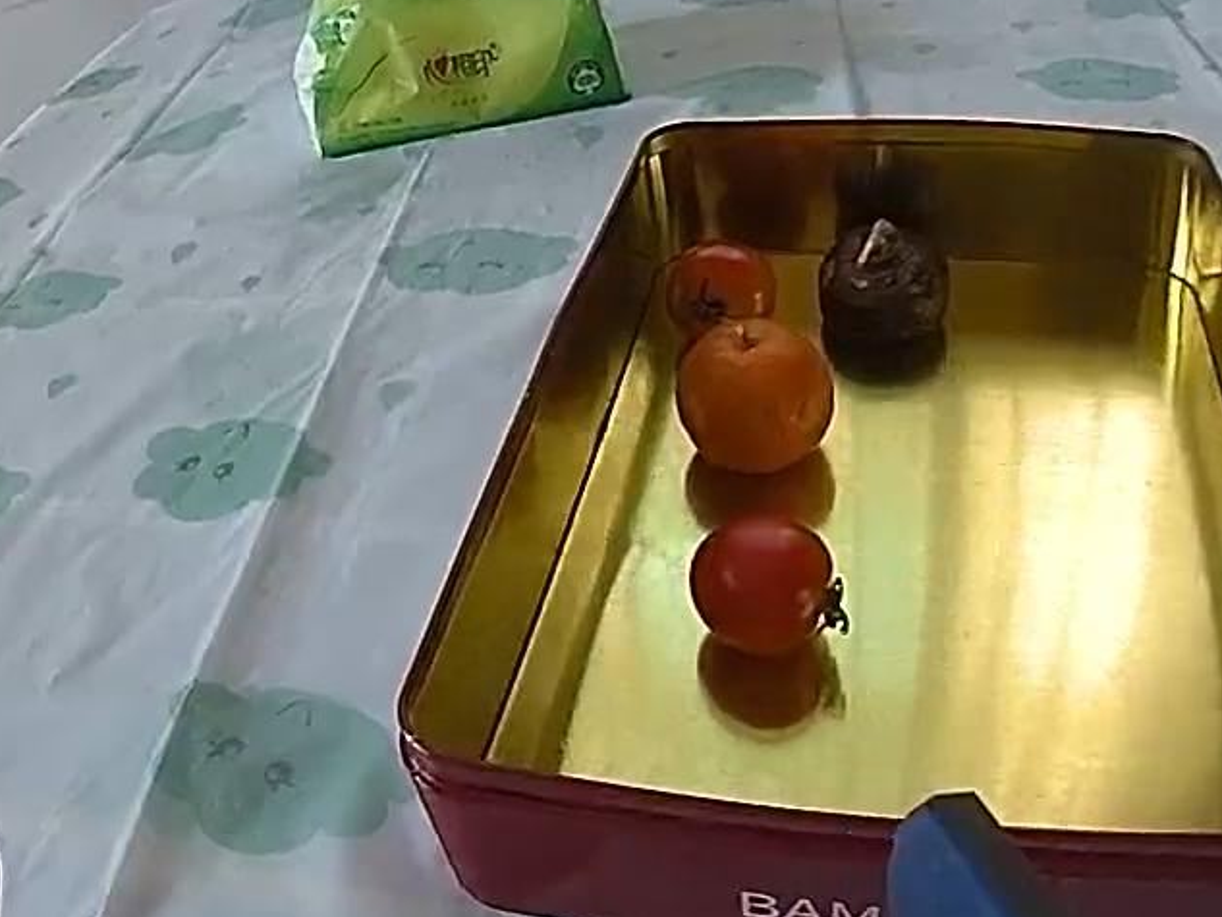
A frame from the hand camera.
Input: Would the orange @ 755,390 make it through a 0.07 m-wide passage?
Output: yep
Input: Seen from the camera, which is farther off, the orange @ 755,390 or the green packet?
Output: the green packet
